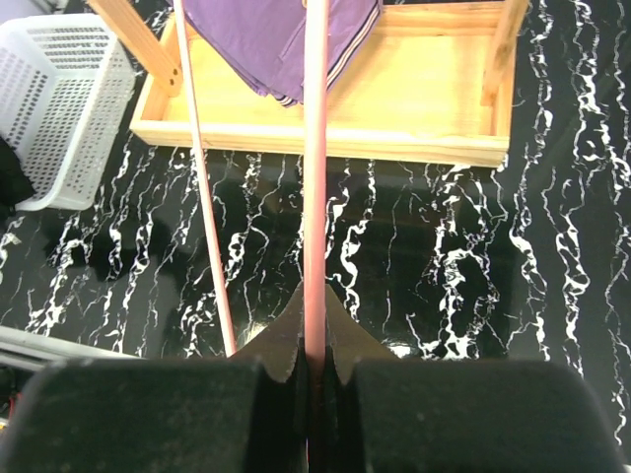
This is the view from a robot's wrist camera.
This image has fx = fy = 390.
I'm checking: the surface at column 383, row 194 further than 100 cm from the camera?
no
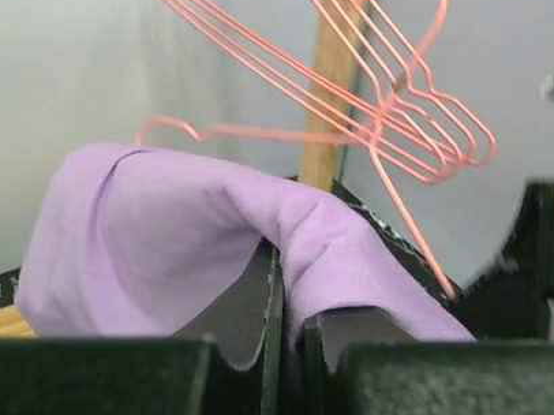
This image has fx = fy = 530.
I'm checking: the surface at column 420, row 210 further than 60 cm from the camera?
yes
